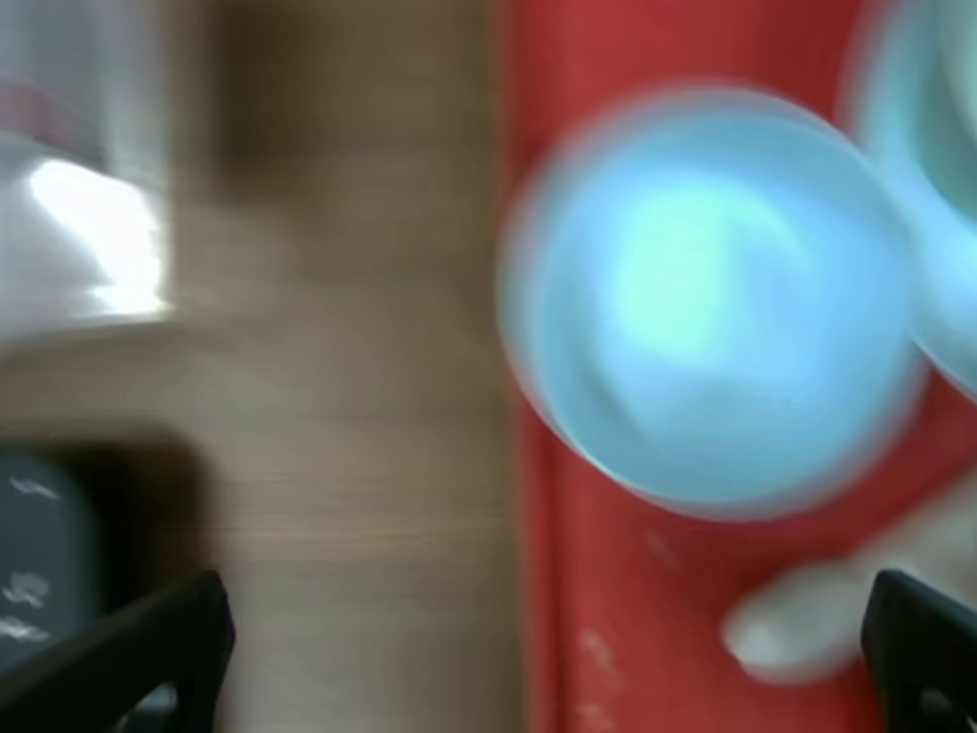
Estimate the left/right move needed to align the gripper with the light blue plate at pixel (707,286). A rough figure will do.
right by 55 mm

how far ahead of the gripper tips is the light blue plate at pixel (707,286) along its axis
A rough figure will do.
153 mm

